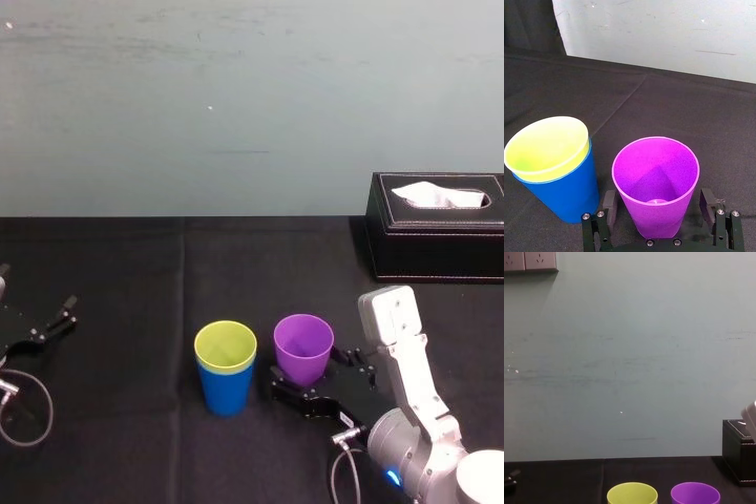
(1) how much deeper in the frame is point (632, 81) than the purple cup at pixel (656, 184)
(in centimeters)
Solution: ~22.8 cm
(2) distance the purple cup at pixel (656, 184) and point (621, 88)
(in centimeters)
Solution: ~25.2 cm
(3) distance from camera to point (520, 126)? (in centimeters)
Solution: ~34.8 cm
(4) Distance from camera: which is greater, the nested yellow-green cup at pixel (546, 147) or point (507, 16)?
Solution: Point (507, 16)
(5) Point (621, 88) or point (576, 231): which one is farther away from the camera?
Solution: Point (621, 88)
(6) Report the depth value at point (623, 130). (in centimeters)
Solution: ~31.3 cm
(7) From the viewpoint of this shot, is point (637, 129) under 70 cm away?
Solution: Yep
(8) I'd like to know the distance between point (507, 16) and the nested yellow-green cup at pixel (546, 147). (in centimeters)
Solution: ~73.8 cm
